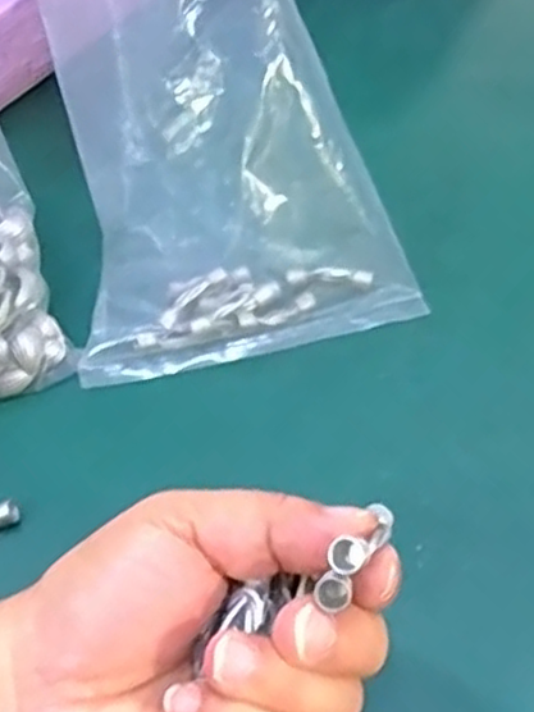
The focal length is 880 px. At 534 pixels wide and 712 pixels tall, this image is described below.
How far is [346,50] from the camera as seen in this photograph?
0.476m

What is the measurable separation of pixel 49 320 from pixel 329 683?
19.8cm

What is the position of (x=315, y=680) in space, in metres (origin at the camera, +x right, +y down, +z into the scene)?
(0.012, 0.078, 0.222)

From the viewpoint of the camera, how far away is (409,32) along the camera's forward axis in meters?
0.494

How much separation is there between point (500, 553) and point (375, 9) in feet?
1.071

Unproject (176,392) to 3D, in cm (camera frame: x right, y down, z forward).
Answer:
(-3.7, 1.4, 36.4)

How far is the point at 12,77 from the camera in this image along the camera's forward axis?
1.430ft

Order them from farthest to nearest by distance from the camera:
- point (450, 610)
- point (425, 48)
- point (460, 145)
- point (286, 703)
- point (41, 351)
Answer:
1. point (425, 48)
2. point (460, 145)
3. point (41, 351)
4. point (450, 610)
5. point (286, 703)

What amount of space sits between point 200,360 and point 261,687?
6.74 inches

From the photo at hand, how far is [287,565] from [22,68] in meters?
0.317

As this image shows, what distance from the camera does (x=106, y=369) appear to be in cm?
36.3

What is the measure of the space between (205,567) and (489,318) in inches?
7.79

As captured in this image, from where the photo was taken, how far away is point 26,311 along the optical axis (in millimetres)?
352

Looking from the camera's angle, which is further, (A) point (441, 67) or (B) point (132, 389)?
(A) point (441, 67)

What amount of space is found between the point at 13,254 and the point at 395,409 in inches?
6.50

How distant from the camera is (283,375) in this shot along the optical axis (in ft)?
1.204

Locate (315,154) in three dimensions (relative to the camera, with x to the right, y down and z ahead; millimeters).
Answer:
(20, -81, 347)

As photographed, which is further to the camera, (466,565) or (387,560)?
(466,565)

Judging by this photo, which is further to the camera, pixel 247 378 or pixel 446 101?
pixel 446 101

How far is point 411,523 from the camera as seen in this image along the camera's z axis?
1.089ft

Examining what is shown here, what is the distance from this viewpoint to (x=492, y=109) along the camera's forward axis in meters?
0.457

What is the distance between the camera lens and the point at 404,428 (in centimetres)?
35.1

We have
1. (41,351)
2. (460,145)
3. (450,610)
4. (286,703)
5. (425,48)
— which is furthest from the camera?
(425,48)
